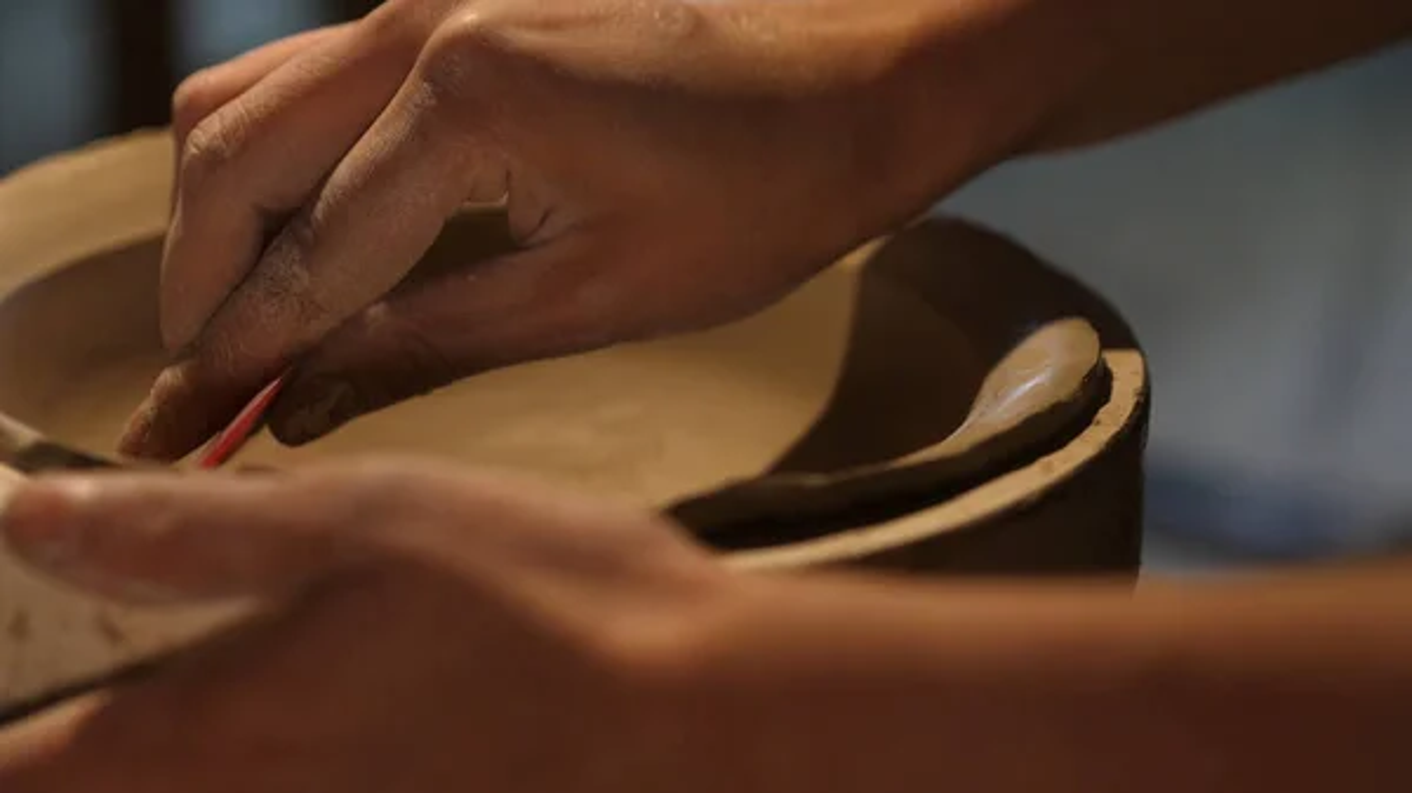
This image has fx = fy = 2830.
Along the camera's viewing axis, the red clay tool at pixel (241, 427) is 51.4 cm out.
